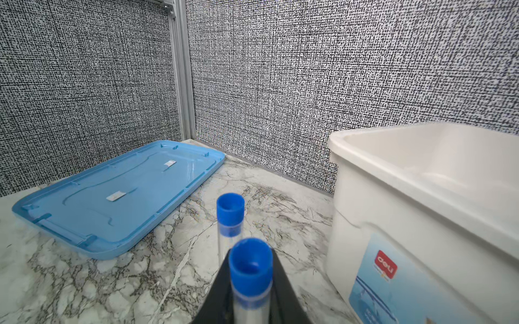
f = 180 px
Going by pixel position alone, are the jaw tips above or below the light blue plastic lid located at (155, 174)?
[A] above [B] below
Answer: B
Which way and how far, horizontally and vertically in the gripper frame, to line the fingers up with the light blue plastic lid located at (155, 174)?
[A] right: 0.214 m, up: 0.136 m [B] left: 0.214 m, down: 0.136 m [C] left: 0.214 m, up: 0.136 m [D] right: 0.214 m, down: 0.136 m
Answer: B
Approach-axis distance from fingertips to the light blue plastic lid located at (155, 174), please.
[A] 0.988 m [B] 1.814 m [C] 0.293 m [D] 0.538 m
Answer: C
